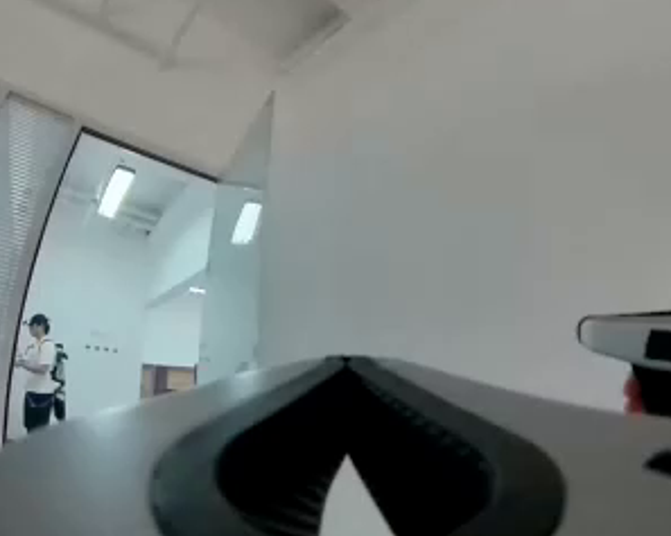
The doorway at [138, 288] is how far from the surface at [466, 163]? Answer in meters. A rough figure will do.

5.0

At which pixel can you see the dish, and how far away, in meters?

not in the image

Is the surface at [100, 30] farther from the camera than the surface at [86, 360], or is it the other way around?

surface at [86, 360]

